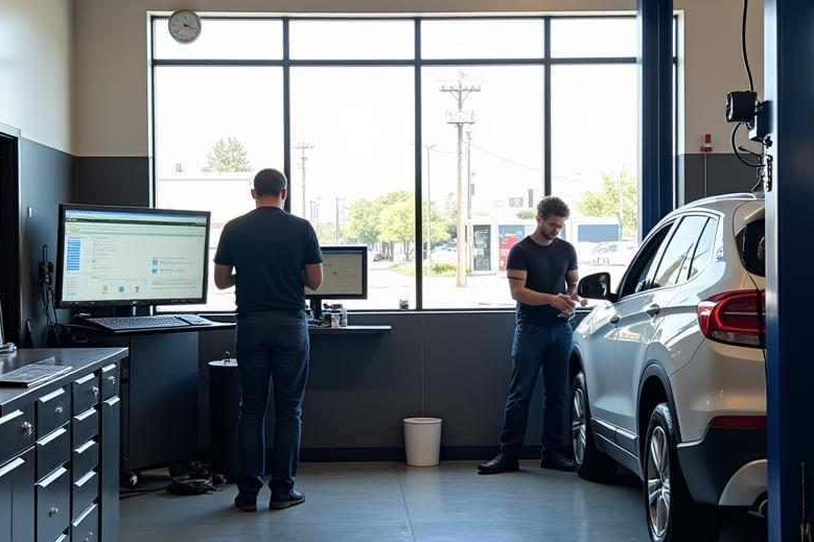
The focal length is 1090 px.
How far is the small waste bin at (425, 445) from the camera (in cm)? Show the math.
Endpoints: (423, 417), (423, 467)
True size ≈ 34.1 cm
Size in pixels = 467 − 417 = 50 px
Distance = focal length × true size / size in pixels = 1090 × 34.1 / 50 = 743.4 cm
